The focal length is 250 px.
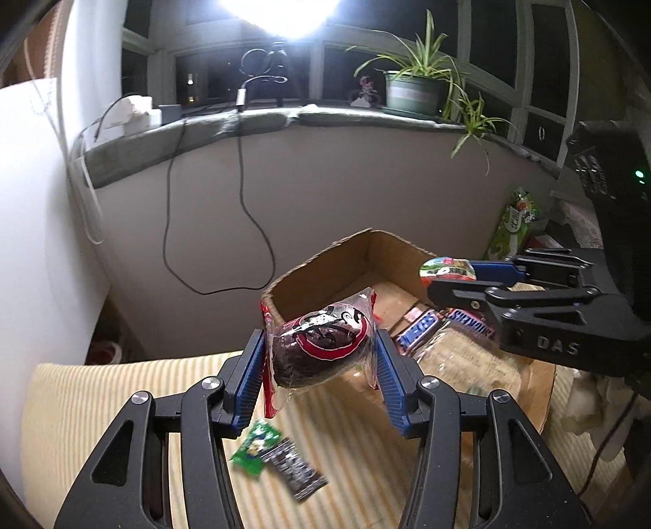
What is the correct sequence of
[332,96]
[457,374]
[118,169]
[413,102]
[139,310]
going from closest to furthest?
1. [457,374]
2. [118,169]
3. [413,102]
4. [139,310]
5. [332,96]

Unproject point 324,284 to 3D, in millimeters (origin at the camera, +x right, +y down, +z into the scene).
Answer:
(4, 16, 276)

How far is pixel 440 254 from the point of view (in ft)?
2.346

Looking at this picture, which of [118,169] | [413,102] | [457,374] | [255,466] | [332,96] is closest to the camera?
[255,466]

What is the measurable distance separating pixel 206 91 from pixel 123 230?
0.878m

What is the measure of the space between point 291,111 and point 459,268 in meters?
0.385

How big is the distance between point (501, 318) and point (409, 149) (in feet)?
1.610

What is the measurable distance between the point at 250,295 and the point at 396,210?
40.3 centimetres

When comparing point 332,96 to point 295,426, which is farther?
point 332,96

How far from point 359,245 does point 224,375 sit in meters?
0.242

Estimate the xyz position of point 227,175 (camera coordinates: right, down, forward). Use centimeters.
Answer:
(-16.7, -16.8, 40.5)

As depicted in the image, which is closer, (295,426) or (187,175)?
(295,426)

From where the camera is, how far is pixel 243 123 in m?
0.359

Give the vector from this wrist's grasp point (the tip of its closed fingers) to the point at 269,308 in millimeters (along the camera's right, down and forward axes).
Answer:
(-42, -3, 69)

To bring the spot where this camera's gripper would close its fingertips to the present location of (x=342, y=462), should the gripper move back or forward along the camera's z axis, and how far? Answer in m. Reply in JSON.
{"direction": "forward", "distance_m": 0.025}

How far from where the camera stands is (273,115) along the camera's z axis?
367mm

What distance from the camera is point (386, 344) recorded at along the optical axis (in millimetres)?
101

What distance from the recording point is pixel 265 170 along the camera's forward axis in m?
0.423

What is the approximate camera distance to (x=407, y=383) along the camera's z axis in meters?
0.075

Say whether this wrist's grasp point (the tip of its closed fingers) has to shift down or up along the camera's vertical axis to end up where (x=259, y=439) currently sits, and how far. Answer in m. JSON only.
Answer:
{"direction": "down", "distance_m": 0.100}

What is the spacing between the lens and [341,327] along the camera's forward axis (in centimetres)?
10.3

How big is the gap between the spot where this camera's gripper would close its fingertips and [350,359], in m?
0.033

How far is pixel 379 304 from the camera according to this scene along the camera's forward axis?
0.923 ft

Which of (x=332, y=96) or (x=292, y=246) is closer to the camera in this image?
(x=292, y=246)

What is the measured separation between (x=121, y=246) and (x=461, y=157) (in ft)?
2.689

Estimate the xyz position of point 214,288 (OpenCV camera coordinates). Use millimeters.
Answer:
(-245, 43, 537)

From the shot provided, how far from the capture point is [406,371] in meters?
0.082
